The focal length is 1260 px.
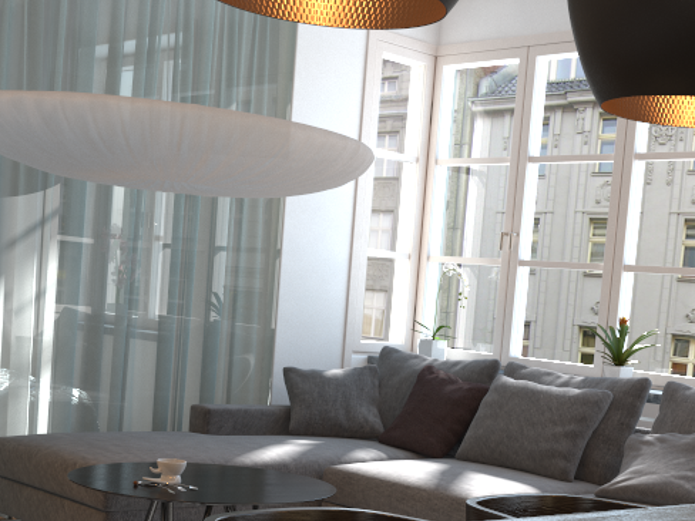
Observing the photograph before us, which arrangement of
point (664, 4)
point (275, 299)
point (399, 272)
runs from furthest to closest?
point (399, 272), point (275, 299), point (664, 4)

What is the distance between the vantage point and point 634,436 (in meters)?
4.90

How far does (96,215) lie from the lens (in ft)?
19.3

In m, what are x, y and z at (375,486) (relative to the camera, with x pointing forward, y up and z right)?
(4.96, -0.89, 0.10)

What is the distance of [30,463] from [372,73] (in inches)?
114

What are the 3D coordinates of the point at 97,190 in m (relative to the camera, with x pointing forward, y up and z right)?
(5.88, 0.30, -1.10)

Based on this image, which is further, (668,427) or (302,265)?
(302,265)

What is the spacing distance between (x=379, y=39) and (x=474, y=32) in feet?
1.70

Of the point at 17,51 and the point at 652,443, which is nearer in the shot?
the point at 652,443

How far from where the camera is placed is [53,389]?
575 centimetres

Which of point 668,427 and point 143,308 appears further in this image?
point 143,308

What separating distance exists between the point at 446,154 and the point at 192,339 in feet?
127

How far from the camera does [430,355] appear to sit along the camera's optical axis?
21.8ft

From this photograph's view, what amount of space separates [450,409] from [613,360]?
0.80 metres

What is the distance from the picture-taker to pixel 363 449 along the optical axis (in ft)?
18.5

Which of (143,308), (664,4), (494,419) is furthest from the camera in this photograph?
(143,308)

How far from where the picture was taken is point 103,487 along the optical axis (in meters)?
3.81

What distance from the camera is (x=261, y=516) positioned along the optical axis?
2.42 metres

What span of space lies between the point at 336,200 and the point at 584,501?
3944 mm

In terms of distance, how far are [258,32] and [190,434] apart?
6.66 feet

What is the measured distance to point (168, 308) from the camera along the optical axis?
612 cm

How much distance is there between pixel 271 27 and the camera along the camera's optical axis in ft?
21.2

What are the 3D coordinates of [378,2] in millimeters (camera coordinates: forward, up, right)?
(1584, 308, 40)
